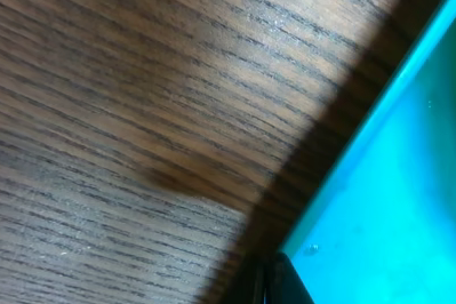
end effector lateral offset to the tray near x=400, y=252	right 4.4 centimetres
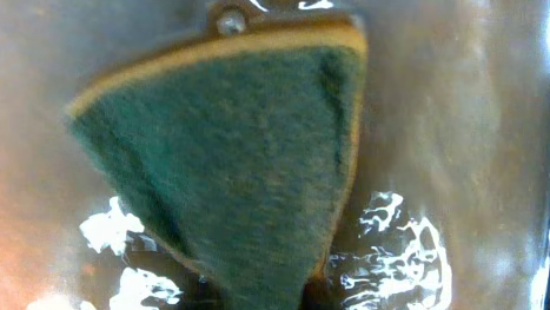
end effector lateral offset to the green sponge near x=242, y=146	left 0.4 centimetres
